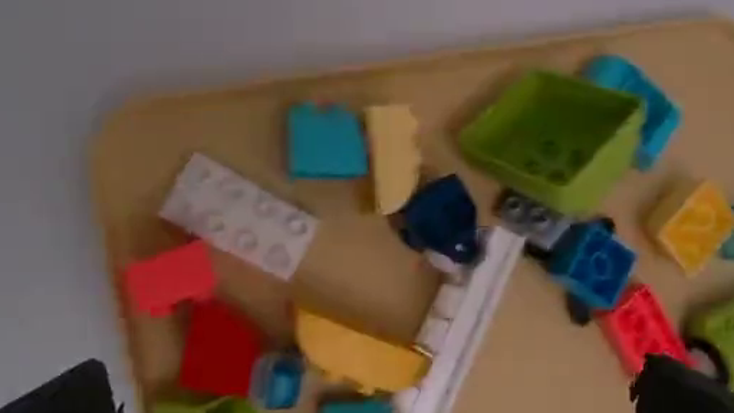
Prompt: If this picture were rotated 90 degrees clockwise, which of the curved yellow block @ (361,354) or the small yellow block @ (693,225) would be further left?
Response: The curved yellow block.

Prompt: If the gripper drifted off the small yellow block @ (693,225) and ended up over the pale yellow block @ (392,156), which way did it drift, right or left?
Response: Left.

Prompt: Bucketing x into two bins where bin 0 is the left half, which does the small yellow block @ (693,225) fall in, column 1 or column 0?
Response: Column 1.

